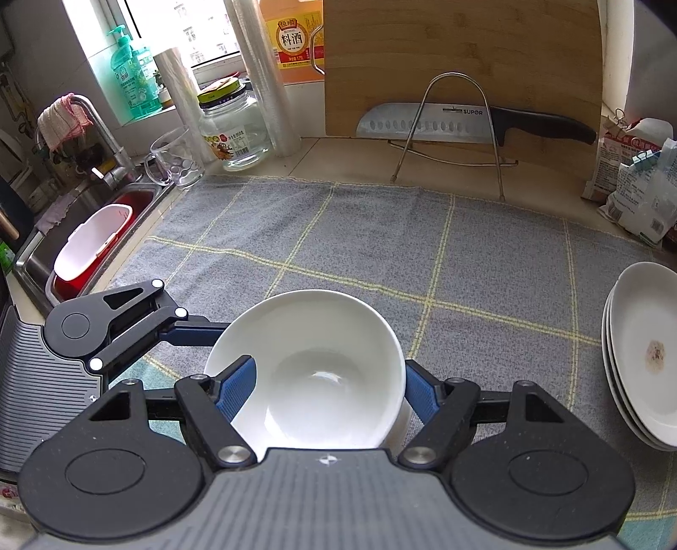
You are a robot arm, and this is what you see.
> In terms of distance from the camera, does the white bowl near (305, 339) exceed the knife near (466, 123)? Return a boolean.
false
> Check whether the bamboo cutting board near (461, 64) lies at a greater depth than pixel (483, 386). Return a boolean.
true
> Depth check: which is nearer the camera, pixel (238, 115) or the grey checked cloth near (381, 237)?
The grey checked cloth near (381, 237) is the nearer one.
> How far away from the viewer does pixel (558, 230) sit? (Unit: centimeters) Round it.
Maybe 29 centimeters.
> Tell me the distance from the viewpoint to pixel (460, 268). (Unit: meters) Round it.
Approximately 0.29 meters.
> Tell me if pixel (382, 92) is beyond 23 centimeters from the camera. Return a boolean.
true
